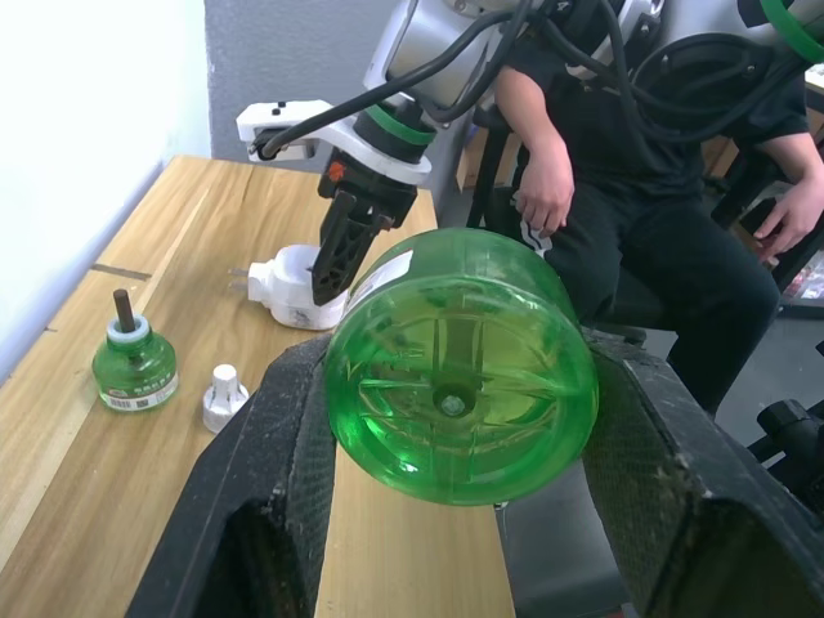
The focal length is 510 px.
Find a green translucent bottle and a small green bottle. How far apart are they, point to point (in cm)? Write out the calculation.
Green translucent bottle: pixel (461, 386), depth ≈ 8.3 cm
Small green bottle: pixel (133, 366), depth ≈ 27.7 cm
Difference in the image plane ≈ 16.0 cm
Depth difference = 27.7 - 8.3 = 19.4 cm
Straight-line distance = √(difference in the image plane² + depth difference²) = √(16.0² + 19.4²) = 25.1 cm
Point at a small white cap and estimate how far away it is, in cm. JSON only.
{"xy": [227, 395], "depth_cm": 27.8}
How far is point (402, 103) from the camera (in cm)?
27.6
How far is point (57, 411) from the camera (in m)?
0.282
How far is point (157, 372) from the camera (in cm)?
28.6
